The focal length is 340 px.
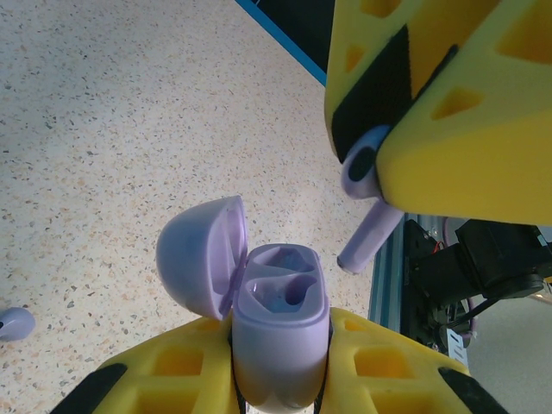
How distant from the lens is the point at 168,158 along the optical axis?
0.29 m

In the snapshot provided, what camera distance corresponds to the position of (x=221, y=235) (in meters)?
0.08

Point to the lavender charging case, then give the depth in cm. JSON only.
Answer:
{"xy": [280, 332], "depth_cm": 6.0}

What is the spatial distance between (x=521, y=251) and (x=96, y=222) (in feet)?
1.21

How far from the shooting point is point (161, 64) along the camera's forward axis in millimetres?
339

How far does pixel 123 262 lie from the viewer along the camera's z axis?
0.22 m

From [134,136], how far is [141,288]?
0.420 feet

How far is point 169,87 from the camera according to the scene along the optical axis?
1.083 feet

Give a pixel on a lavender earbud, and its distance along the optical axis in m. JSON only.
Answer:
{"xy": [373, 226], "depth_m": 0.075}

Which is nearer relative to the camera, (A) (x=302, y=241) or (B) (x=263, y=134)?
(A) (x=302, y=241)

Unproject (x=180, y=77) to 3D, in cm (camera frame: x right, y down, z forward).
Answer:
(-9.9, -13.4, 34.7)

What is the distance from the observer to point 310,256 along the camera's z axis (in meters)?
0.09

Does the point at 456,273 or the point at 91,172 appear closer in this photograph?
the point at 91,172

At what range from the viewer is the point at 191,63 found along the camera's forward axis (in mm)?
370

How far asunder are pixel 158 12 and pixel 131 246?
0.957 feet

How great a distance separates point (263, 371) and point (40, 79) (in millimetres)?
284

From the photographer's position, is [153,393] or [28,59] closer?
[153,393]

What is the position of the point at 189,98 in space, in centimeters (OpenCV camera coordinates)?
(-8.8, -10.9, 33.9)

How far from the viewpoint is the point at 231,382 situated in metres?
0.06
